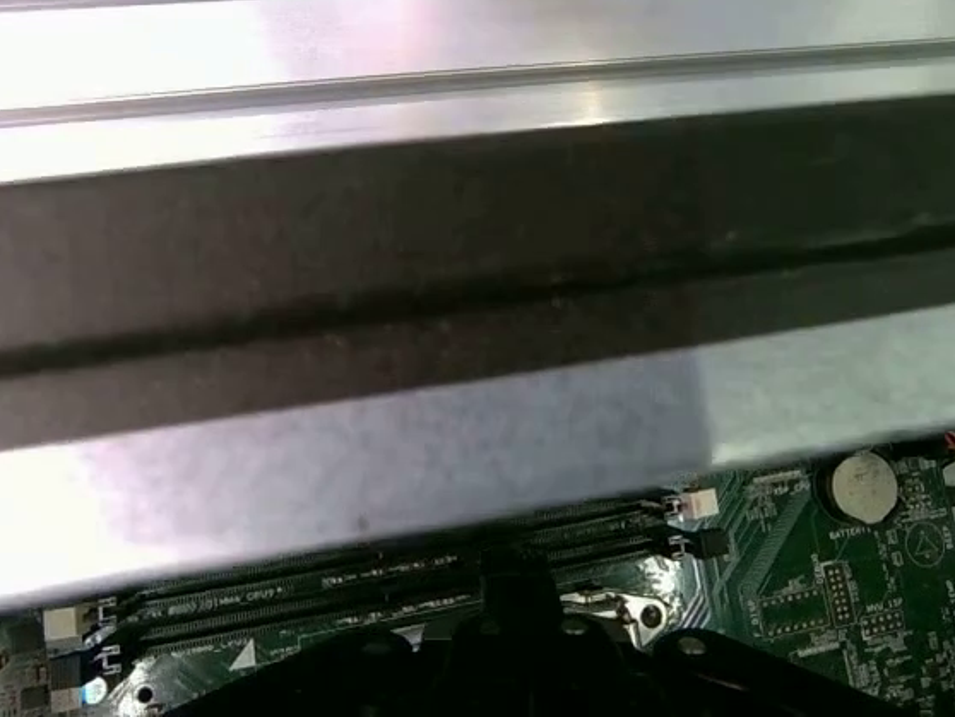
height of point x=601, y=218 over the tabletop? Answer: Its height is 16.9 cm.
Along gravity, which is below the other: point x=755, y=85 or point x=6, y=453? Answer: It's point x=755, y=85.
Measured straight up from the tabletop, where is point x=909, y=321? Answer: Its height is 16.7 cm.
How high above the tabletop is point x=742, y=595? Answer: Its height is 1.8 cm.
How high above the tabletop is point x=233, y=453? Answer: Its height is 16.8 cm.
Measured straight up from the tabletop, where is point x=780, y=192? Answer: It's 16.9 cm up.
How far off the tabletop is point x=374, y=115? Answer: It's 0.0 cm up.
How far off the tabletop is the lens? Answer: The camera is at 20.0 cm.
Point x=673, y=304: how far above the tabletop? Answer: Its height is 16.7 cm.
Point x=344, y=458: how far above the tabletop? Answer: It's 16.7 cm up.
